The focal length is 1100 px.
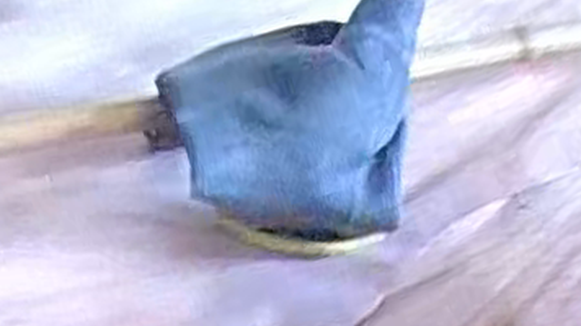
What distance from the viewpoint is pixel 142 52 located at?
0.579 meters

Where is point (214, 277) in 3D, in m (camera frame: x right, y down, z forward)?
(-0.028, 0.042, 0.400)

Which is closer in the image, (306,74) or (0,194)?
(306,74)

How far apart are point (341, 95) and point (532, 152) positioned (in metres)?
0.116

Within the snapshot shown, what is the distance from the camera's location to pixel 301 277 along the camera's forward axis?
39.7cm

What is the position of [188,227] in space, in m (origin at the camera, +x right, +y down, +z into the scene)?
(-0.039, 0.025, 0.422)

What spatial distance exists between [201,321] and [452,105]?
181 millimetres

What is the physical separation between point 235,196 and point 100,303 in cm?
6.3

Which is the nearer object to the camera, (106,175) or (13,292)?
(13,292)

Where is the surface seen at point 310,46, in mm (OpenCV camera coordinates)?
(8, -43, 410)

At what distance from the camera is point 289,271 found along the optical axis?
40.1cm

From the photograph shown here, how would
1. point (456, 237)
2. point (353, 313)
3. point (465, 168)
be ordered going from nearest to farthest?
1. point (353, 313)
2. point (456, 237)
3. point (465, 168)

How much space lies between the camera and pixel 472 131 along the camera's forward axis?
48.6cm

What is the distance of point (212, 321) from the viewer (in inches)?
15.04

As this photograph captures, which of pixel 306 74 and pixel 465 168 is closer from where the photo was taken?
pixel 306 74

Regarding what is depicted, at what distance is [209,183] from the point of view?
379 millimetres

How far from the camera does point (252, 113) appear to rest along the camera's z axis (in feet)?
1.248

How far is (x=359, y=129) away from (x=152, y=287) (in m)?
0.095

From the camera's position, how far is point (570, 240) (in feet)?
1.304

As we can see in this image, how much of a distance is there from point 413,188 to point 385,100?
6.6 centimetres

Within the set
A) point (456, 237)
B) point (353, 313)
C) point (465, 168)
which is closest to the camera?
point (353, 313)

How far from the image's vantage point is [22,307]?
0.388 m

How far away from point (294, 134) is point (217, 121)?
2.8cm
